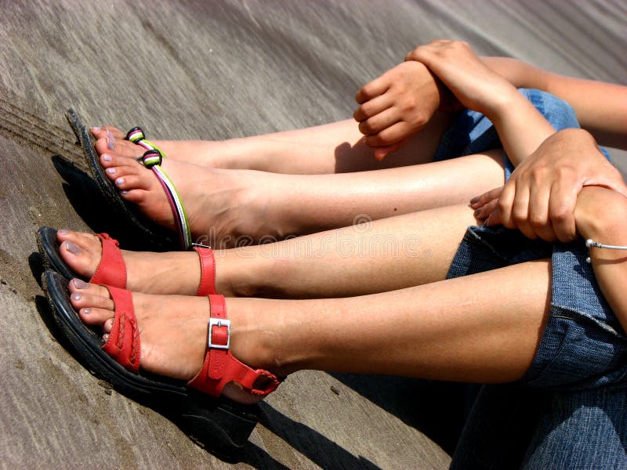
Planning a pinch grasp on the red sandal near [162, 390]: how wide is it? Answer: 10.7 centimeters
